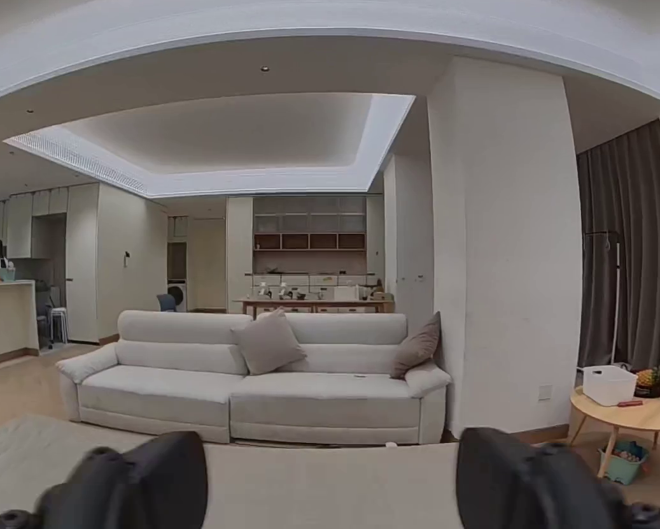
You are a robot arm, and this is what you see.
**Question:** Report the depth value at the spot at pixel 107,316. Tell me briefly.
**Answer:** The camera is separated from the spot at pixel 107,316 by 479 cm.

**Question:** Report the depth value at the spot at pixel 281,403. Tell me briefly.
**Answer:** The camera is separated from the spot at pixel 281,403 by 202 cm.

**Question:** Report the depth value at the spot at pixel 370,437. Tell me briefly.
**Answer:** The camera is separated from the spot at pixel 370,437 by 198 cm.

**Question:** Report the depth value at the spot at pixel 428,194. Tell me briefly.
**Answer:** The camera is separated from the spot at pixel 428,194 by 393 cm.

